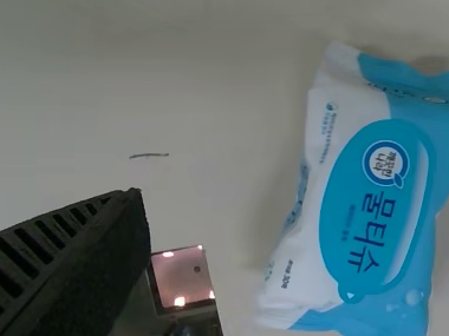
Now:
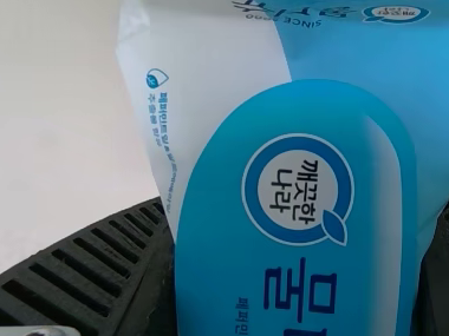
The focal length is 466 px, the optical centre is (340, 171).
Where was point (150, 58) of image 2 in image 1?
moved
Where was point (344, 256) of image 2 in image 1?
moved
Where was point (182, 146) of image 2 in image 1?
moved
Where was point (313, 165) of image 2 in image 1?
moved
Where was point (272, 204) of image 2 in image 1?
moved
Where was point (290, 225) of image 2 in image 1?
moved
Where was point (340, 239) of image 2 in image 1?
moved
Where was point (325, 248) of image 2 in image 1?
moved
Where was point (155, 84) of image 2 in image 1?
moved
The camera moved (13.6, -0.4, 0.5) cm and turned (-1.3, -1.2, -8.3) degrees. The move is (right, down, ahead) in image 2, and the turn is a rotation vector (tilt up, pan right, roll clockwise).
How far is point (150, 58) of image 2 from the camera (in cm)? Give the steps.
Same point in image 1: it moved, so can't triangulate
Depth by eye ≈ 8.8 cm
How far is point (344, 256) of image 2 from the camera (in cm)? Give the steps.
Same point in image 1: it moved, so can't triangulate
Depth by eye ≈ 8.4 cm
